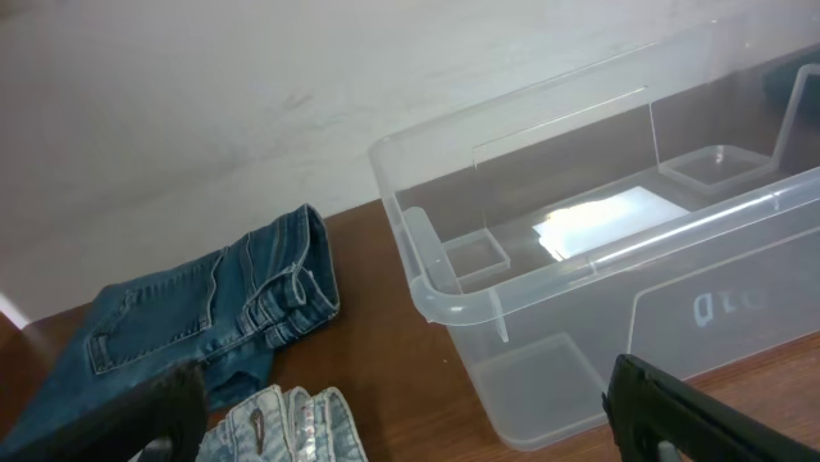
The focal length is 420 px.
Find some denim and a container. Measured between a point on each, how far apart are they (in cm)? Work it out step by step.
Denim: pixel (212, 312), depth ≈ 40.8 cm
Container: pixel (602, 204), depth ≈ 43.7 cm
Gap across the image ≈ 41.3 cm
Depth gap = 43.7 - 40.8 = 2.9 cm
Total distance = √(gap across the image² + depth gap²) = √(41.3² + 2.9²) = 41.4 cm
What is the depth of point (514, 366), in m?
0.215
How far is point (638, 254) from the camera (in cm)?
17.7
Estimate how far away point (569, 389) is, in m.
0.235
